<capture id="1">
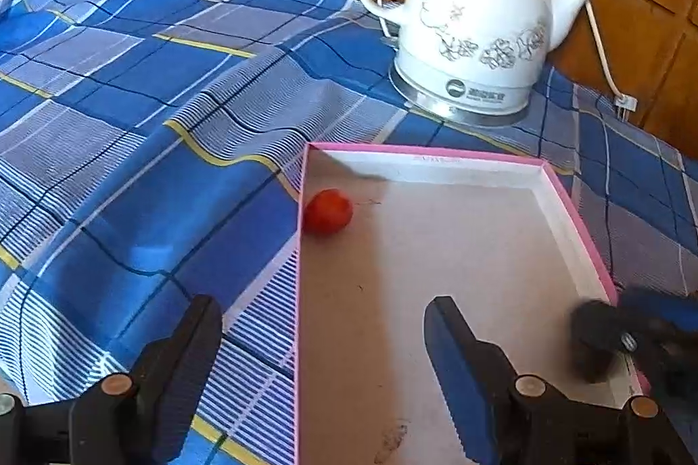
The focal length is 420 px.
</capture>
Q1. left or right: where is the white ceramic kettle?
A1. Right

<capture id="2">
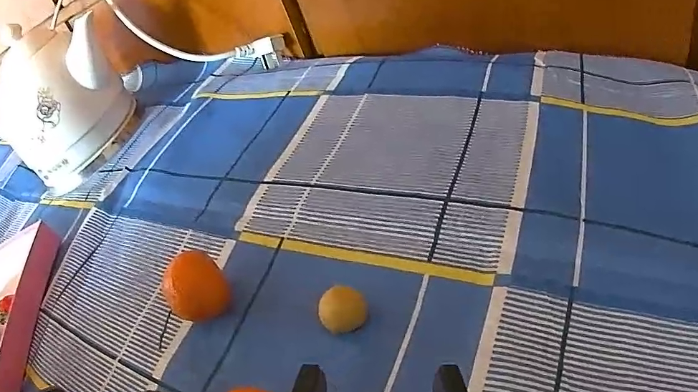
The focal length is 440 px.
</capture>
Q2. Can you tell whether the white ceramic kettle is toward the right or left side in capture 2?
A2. Left

